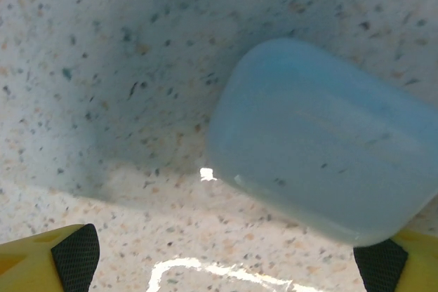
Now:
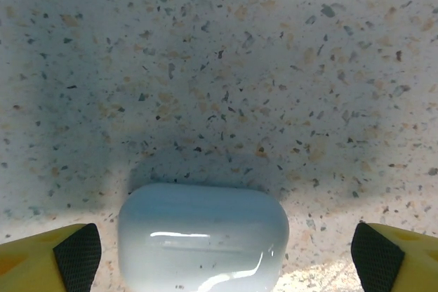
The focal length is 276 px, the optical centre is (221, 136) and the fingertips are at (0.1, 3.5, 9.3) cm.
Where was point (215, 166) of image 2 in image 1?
[372, 59]
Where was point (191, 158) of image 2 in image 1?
[348, 35]
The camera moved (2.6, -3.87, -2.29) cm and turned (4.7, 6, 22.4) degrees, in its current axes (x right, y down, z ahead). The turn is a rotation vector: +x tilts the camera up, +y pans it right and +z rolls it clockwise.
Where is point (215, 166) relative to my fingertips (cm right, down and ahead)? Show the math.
Match in image 1: (372, 59)
Lens distortion: small
With the camera's turn undone = (372, 59) rotated by (-4.7, -6, -22.4) degrees = (301, 43)
Shift in y = 43 − 166 = -123 px
Pixels from centre = 43 − 136 = -93 px
Depth = (focal length × move down − pixels from centre × move ahead) ÷ shift = (276 × (-3.87) − (-93) × (-2.29)) ÷ (-123) = (-1068.12 − 212.97) ÷ (-123) = -1281.09 ÷ (-123) = 10.4 cm
Right of the camera = (x − centre x) × depth ÷ focal length = (215 − 221) × 10.4 ÷ 276 = -0.2 cm
Down from the camera = (y − centre y) × depth ÷ focal length = (166 − 136) × 10.4 ÷ 276 = 1.1 cm
From the fingertips = (right, down, depth) − fingertips = (-0.2, 1.1, 10.4) − (0.1, 3.5, 9.3) = (-0.3, -2.4, 1.1) cm
Between the fingers? no
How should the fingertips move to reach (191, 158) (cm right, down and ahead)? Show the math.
Match in image 1: (348, 35)
Lens distortion: small
With the camera's turn undone = (348, 35) rotated by (-4.7, -6, -22.4) degrees = (272, 30)
Shift in y = 30 − 158 = -128 px
Pixels from centre = 30 − 136 = -106 px
Depth = (focal length × move down − pixels from centre × move ahead) ÷ shift = (276 × (-3.87) − (-106) × (-2.29)) ÷ (-128) = (-1068.12 − 242.74) ÷ (-128) = -1310.86 ÷ (-128) = 10.2 cm
Right of the camera = (x − centre x) × depth ÷ focal length = (191 − 221) × 10.2 ÷ 276 = -1.1 cm
Down from the camera = (y − centre y) × depth ÷ focal length = (158 − 136) × 10.2 ÷ 276 = 0.8 cm
From the fingertips = (right, down, depth) − fingertips = (-1.1, 0.8, 10.2) − (0.1, 3.5, 9.3) = (-1.2, -2.7, 0.9) cm
Between the fingers? no
